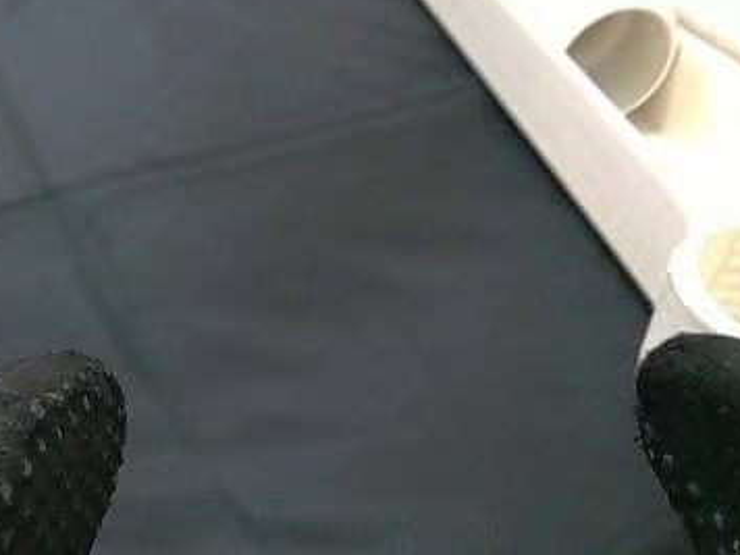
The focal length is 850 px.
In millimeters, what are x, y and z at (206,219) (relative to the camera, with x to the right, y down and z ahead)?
(-49, -18, 253)

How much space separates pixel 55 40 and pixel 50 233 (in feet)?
0.419

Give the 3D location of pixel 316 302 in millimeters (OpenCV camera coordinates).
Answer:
(-14, 7, 228)

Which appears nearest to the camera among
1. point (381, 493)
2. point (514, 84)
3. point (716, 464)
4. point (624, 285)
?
point (716, 464)

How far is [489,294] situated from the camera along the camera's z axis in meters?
0.236

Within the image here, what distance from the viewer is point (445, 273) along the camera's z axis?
0.241 metres

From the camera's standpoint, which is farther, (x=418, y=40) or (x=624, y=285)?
(x=418, y=40)

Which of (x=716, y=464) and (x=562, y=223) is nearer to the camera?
(x=716, y=464)

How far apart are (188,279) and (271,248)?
0.027 metres

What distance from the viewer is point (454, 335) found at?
0.222m

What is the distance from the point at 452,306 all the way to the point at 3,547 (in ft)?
0.567

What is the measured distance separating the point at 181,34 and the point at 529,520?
0.829 ft

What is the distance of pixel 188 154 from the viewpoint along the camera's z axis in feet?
0.914

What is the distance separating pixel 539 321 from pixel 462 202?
0.056m

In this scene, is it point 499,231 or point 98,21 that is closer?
point 499,231

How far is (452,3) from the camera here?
14.11 inches

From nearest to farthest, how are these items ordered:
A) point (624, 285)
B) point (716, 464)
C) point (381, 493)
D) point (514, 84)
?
point (716, 464) → point (381, 493) → point (624, 285) → point (514, 84)

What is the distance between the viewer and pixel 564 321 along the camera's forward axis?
22.9cm

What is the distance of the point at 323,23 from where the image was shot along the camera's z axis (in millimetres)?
366

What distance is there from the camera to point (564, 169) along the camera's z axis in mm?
278

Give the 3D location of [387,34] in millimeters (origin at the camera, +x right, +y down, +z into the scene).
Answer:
(7, -103, 362)

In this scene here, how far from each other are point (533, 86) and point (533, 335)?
108 mm

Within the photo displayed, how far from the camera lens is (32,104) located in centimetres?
29.5
